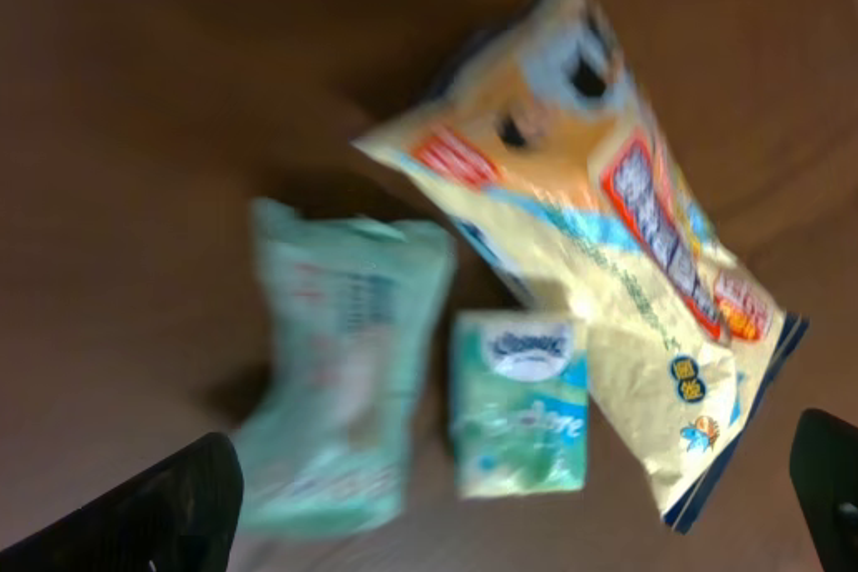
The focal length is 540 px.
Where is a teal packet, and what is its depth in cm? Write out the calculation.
Pixel: (353, 273)
Endpoints: (328, 535), (355, 220)
Apparent size = sqrt((355 - 328)^2 + (535 - 220)^2) = 316 px
True size ≈ 12.2 cm
Distance = focal length * true size / apparent size = 540 * 12.2 / 316 = 20.8 cm
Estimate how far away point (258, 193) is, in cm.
20.4
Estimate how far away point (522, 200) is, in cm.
19.7
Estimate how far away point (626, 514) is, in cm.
28.3
